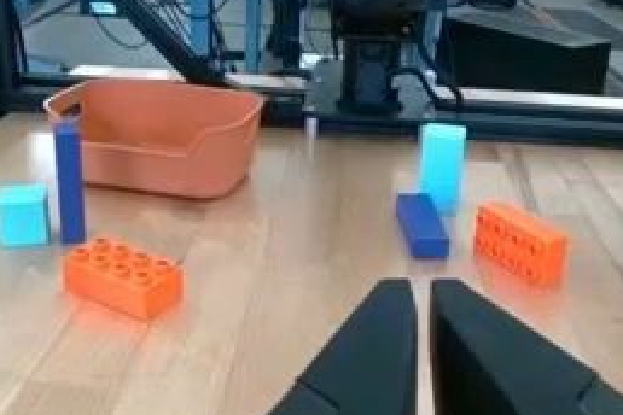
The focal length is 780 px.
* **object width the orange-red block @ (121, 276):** 3.6 cm
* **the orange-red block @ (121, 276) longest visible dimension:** 7.0 cm
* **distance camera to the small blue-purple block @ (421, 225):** 53.3 cm
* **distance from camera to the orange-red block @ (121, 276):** 42.7 cm
